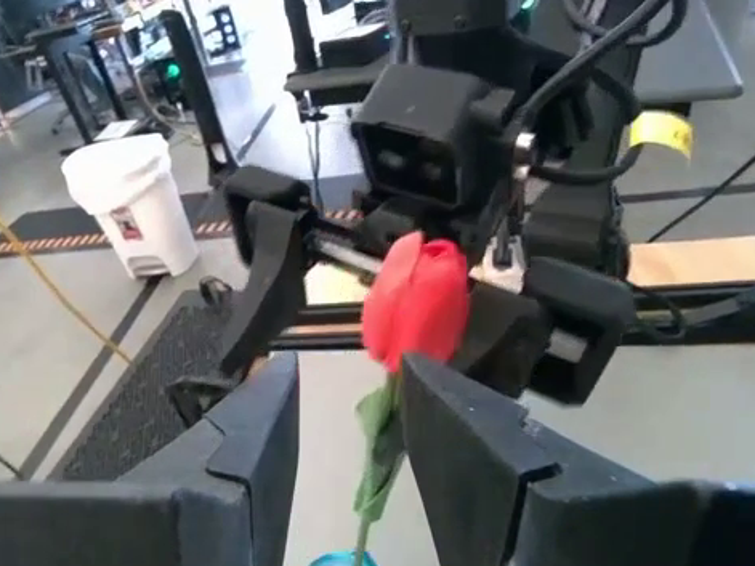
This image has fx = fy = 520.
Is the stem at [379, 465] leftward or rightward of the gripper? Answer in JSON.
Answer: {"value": "right"}
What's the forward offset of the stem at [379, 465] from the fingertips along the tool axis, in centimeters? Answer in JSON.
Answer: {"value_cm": 4.0}
